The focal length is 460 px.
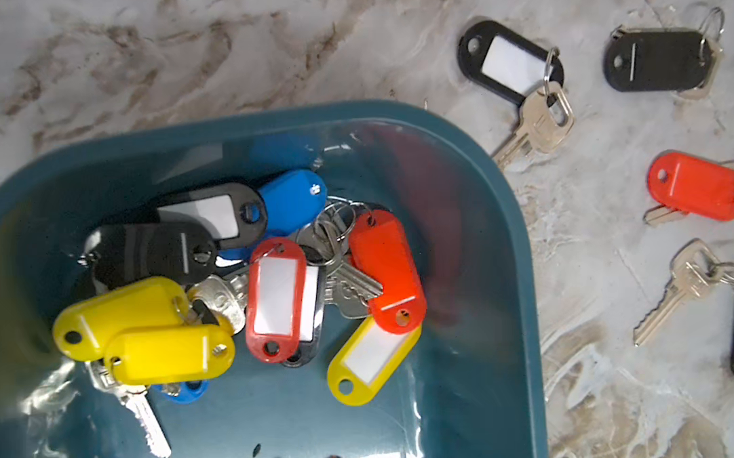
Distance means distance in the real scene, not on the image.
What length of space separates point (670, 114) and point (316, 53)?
159 millimetres

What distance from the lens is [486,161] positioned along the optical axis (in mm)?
137

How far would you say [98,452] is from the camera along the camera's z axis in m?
0.156

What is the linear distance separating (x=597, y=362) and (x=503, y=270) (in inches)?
4.60

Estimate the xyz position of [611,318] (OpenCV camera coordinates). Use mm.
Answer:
(111, 41, 230)

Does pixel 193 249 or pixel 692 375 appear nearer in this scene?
pixel 193 249

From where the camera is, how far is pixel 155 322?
0.151m

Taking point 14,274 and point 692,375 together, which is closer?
point 14,274

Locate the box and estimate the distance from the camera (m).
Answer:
(479, 450), 0.165 m

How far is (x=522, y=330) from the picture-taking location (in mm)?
141

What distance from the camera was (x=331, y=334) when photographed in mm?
188

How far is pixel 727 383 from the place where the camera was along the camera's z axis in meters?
0.249

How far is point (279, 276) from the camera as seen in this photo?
167mm

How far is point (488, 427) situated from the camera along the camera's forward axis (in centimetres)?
15.9

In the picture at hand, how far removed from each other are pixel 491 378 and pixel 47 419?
152mm

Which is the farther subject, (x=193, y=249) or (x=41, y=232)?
(x=193, y=249)

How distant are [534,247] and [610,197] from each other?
0.040 metres

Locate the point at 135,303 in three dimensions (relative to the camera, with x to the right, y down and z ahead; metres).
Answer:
(-0.081, 0.024, 0.148)
